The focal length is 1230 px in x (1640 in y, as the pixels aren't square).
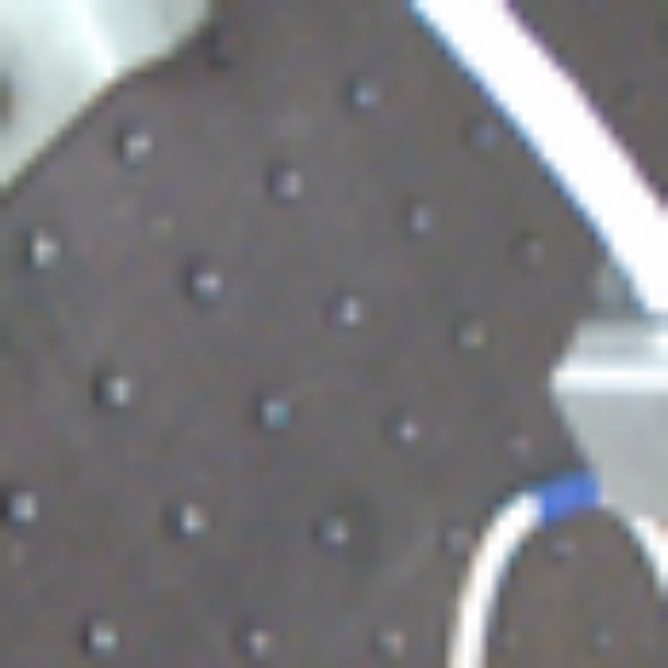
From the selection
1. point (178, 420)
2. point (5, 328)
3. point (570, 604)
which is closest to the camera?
point (5, 328)

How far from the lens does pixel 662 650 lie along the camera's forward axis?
1.070ft

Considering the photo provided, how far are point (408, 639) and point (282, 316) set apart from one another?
6.4 centimetres

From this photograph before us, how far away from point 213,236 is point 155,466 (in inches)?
1.43

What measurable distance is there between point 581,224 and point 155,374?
4.86 inches

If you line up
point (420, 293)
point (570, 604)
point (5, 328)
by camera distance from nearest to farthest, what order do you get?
1. point (5, 328)
2. point (420, 293)
3. point (570, 604)

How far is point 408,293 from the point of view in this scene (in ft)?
0.897

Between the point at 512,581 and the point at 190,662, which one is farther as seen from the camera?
the point at 512,581

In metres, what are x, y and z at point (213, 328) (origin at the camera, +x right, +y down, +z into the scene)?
(-0.024, -0.001, 0.244)

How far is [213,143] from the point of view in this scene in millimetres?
244

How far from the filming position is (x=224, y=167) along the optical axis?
0.805 ft

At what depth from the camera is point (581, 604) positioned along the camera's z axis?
0.308 meters

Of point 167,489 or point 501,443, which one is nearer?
point 167,489

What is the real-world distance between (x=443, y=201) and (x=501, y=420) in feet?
0.139

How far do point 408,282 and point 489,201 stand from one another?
0.029 m

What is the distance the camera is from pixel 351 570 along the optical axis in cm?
26.4

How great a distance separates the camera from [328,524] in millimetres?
260

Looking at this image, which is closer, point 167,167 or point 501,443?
point 167,167

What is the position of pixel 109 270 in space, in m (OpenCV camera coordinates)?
(-0.043, -0.009, 0.230)

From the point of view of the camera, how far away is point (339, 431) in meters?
0.262

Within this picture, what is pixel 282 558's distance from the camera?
253mm

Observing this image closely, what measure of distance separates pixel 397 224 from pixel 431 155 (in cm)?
1.6

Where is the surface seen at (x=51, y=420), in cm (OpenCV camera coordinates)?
(-5.2, 1.2, 22.3)
